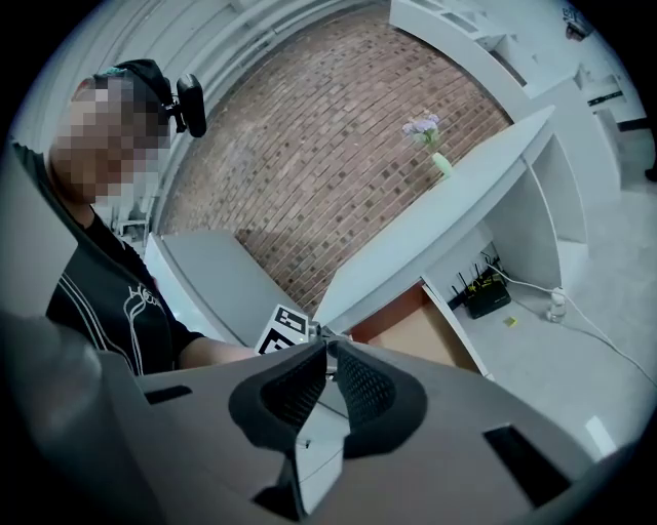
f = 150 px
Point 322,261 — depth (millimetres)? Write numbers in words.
one thousand eighty-six millimetres

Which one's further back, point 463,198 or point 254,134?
point 254,134

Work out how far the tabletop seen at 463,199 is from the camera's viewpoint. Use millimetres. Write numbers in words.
three hundred nineteen millimetres

